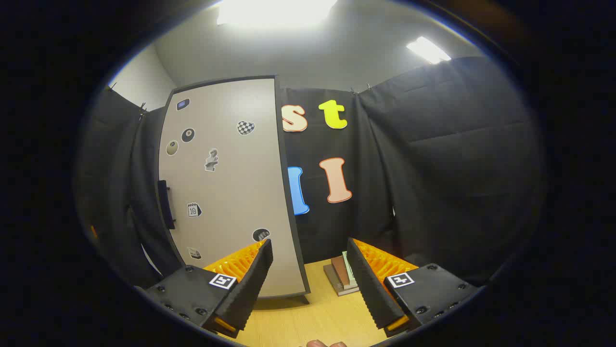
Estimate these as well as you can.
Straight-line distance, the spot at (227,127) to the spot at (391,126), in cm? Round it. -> 84 centimeters
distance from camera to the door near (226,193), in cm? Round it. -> 34 centimeters
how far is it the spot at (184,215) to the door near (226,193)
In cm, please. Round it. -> 15 centimeters
